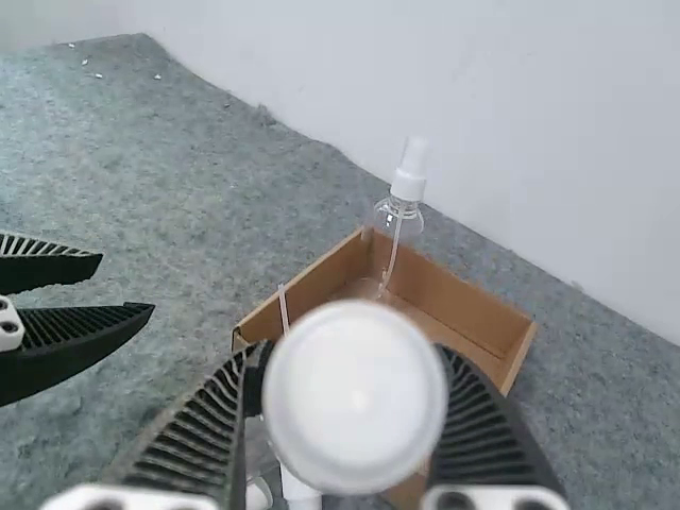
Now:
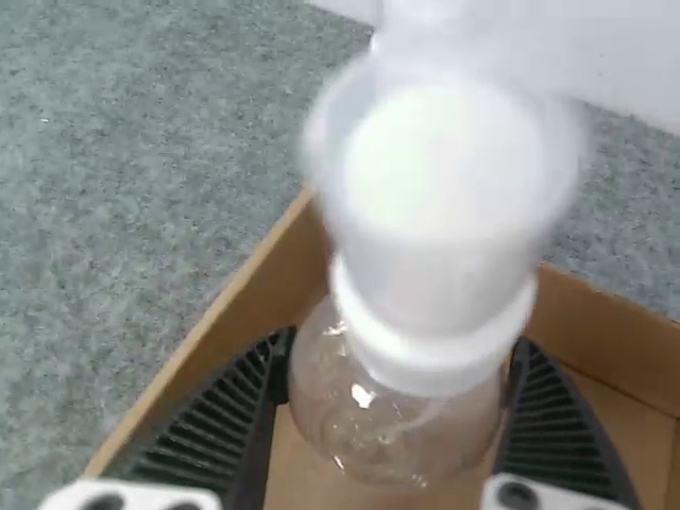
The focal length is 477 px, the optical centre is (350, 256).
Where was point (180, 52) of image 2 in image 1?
[298, 174]
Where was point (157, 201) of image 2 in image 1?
[281, 231]
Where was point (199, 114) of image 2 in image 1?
[304, 201]
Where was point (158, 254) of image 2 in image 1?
[281, 251]
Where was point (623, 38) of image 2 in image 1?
[508, 211]
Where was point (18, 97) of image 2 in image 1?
[217, 174]
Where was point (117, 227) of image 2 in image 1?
[263, 237]
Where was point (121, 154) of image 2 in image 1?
[266, 208]
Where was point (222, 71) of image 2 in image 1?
[317, 186]
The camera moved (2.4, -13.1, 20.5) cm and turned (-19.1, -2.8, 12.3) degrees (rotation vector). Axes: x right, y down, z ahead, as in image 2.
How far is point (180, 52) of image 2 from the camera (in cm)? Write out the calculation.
Same point in image 1: (298, 174)
Lens distortion: small
Corrected for the turn = (298, 174) rotated by (19.1, 2.8, -12.3) degrees = (280, 8)
Parallax in x = 280 - 180 = 100 px
Pixels from centre = 280 - 350 = -70 px
Depth = (focal length * move right - pixels from centre * move ahead) / parallax = (477 * 2.4 - (-70) * 20.5) / 100 = (1144.8 - (-1435)) / 100 = 2579.8 / 100 = 25.8 cm
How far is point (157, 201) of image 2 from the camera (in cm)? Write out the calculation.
Same point in image 1: (281, 231)
Lens distortion: small
Corrected for the turn = (281, 231) rotated by (19.1, 2.8, -12.3) degrees = (279, 79)
Parallax in x = 279 - 157 = 122 px
Pixels from centre = 279 - 350 = -71 px
Depth = (focal length * move right - pixels from centre * move ahead) / parallax = (477 * 2.4 - (-71) * 20.5) / 122 = (1144.8 - (-1455.5)) / 122 = 2600.3 / 122 = 21.3 cm
